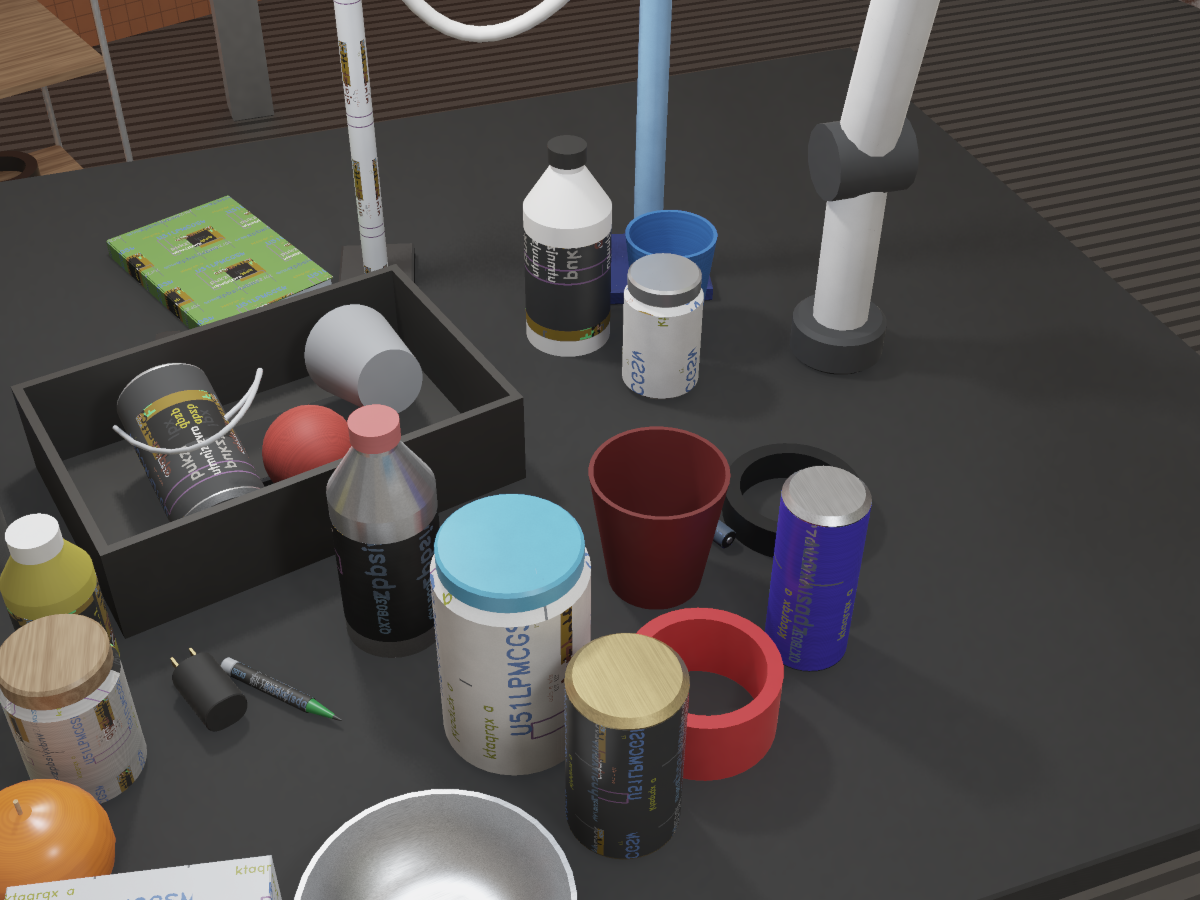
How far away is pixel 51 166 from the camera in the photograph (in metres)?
2.163

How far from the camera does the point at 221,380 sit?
1.110m

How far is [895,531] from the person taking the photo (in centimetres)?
102.7

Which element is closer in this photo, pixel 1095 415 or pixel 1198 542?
pixel 1198 542

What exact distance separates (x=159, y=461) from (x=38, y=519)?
0.410 ft

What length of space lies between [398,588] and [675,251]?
42.9 cm

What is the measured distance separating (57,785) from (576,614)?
290 mm

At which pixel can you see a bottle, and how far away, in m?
(384, 536), 0.864 m

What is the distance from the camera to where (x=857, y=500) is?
85.1 cm

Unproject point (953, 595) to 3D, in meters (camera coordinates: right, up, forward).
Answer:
(0.238, -0.098, 0.979)

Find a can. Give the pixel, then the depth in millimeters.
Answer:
(182, 422), 980 millimeters

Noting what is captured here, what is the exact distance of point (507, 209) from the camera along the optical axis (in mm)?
1355

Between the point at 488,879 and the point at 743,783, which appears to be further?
the point at 743,783

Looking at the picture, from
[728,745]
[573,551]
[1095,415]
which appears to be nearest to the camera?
[573,551]

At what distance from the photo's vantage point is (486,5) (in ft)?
12.676

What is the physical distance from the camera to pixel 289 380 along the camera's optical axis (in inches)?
45.08

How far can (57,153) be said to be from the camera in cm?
219.3

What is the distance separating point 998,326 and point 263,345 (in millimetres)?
601

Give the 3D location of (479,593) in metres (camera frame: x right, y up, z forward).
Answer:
(-0.063, -0.076, 0.766)
